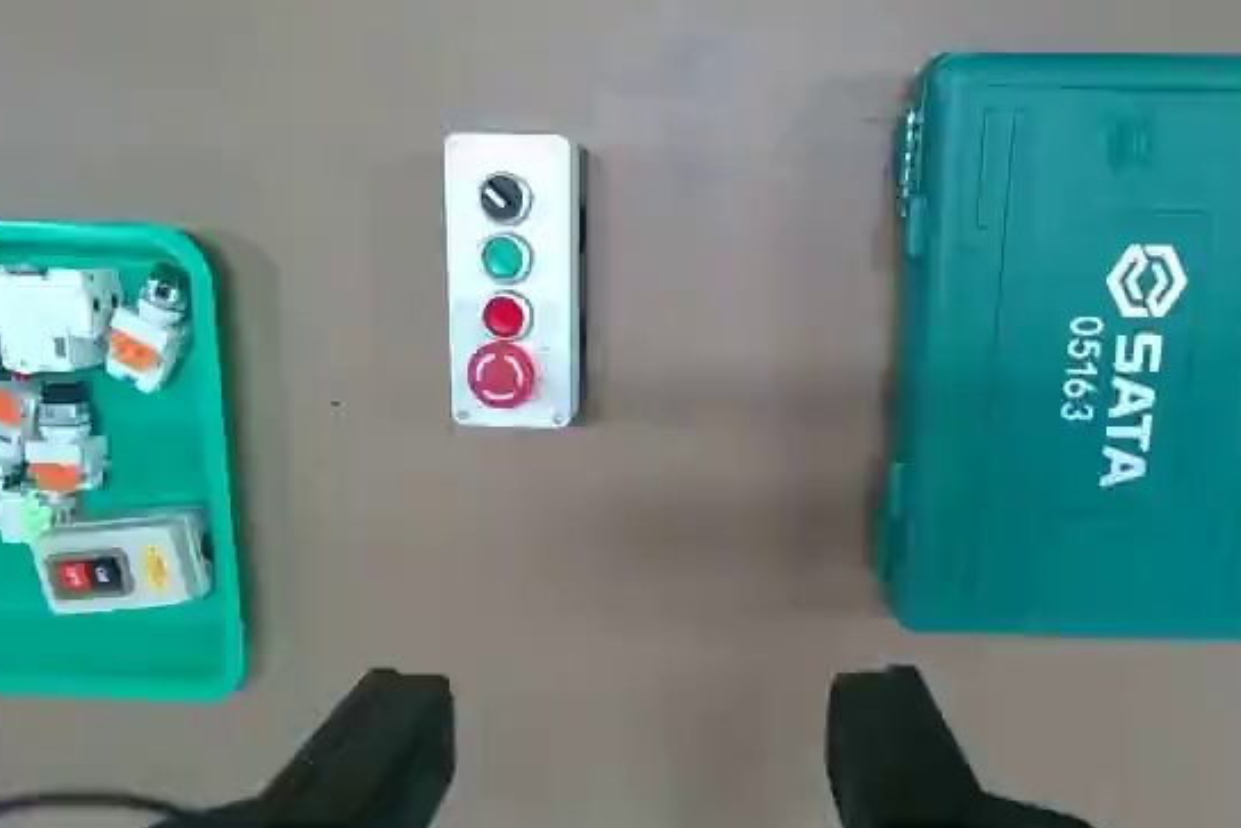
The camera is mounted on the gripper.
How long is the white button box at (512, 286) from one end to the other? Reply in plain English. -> My estimate is 0.17 m.
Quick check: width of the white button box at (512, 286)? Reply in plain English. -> Approximately 0.08 m.
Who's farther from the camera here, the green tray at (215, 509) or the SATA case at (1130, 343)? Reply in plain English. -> The green tray, it's more distant.
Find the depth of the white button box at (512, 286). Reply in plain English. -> About 0.51 m from the camera.
